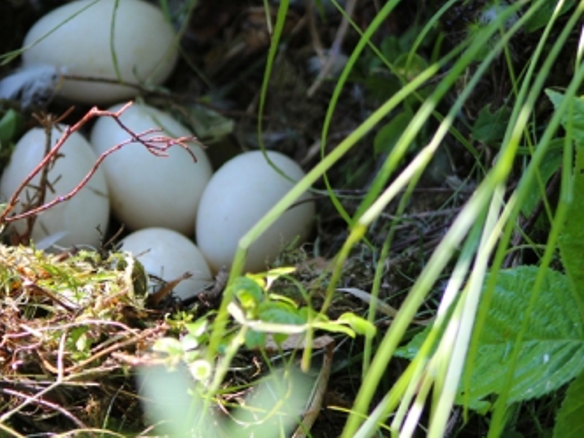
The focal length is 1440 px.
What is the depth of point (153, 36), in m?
0.596
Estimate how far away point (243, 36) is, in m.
0.628
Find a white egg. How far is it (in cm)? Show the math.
Pixel: (95, 51)
Edge pixels: (25, 44), (175, 46)
Size in the image = √((175 - 25)² + (46 - 44)²) = 150 px
Physical size ≈ 6.1 cm
Depth = focal length · physical size / size in the image = 1440 · 6.1 / 150 = 58.6 cm
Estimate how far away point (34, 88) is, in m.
0.583
